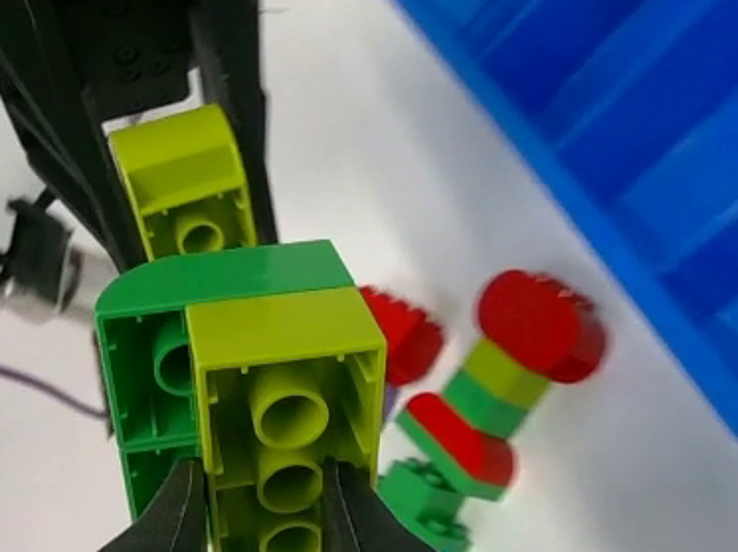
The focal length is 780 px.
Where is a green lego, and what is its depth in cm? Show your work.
Position in the image: (291, 367)
Endpoints: (204, 458), (379, 439)
Size in the image = √((379 − 204)² + (458 − 439)²) = 176 px
Real size ≈ 3.1 cm
Depth = focal length × real size ÷ size in the image = 780 × 3.1 ÷ 176 = 13.7 cm
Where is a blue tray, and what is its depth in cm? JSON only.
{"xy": [683, 50], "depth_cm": 32.2}
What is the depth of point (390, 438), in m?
0.464
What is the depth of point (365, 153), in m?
0.549
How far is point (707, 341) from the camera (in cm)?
26.4
